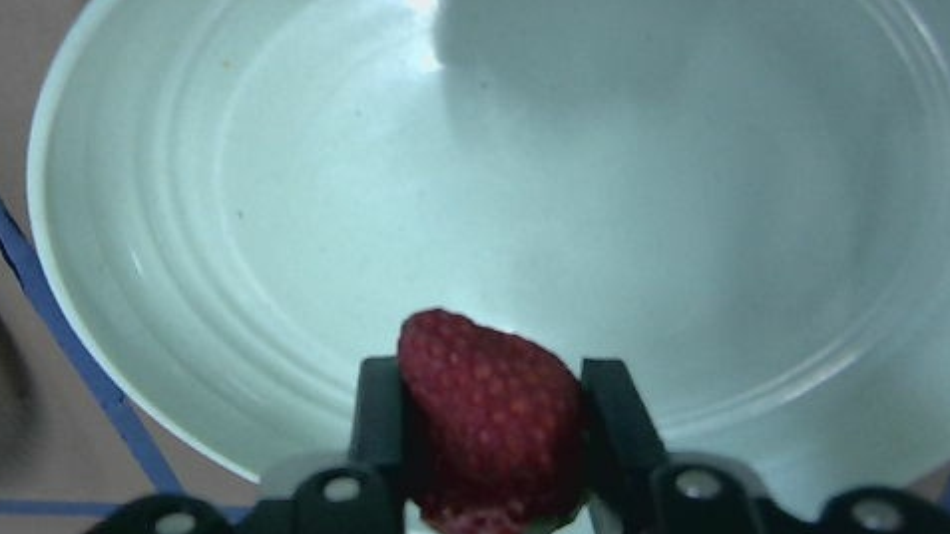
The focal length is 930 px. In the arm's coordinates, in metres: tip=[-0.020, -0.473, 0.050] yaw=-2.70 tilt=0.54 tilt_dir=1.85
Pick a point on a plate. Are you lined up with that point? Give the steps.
Plate: at (668, 88)
Spot straight below the gripper: (508, 218)
Offset right in the picture: about 0.027 m
Offset up in the picture: about 0.035 m
Picture right, in the arm's axes = (cos(yaw), sin(yaw)) = (cos(-2.70), sin(-2.70)) = (-0.904, -0.427)
Picture up, in the arm's axes = (-sin(yaw), cos(yaw)) = (0.427, -0.904)
Move = offset right * picture right + offset up * picture up = 0.027 * (-0.904, -0.427) + 0.035 * (0.427, -0.904) = (-0.009, -0.043) m
New position = tip + move = (-0.020, -0.473) + (-0.009, -0.043) = (-0.029, -0.516) m
Length of the move = sqrt((-0.009)^2 + (-0.043)^2) = 0.044 m
Lined up (within 0.02 m)? 0.044 >= 0.02, so no
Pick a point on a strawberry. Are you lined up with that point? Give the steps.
Strawberry: at (496, 453)
Spot straight below the gripper: (508, 218)
Offset right in the picture: about 0.000 m
Offset up in the picture: about 0.022 m, ignoring height (the point only appears below the landing spot because of the viewpoint)
Picture right, in the arm's axes = (cos(yaw), sin(yaw)) = (cos(-2.70), sin(-2.70)) = (-0.904, -0.427)
Picture up, in the arm's axes = (-sin(yaw), cos(yaw)) = (0.427, -0.904)
Move = offset right * picture right + offset up * picture up = 0.000 * (-0.904, -0.427) + 0.022 * (0.427, -0.904) = (0.009, -0.020) m
New position = tip + move = (-0.020, -0.473) + (0.009, -0.020) = (-0.011, -0.493) m
Length of the move = sqrt(0.009^2 + (-0.020)^2) = 0.022 m
Lined up (within 0.02 m)? 0.022 >= 0.02, so no
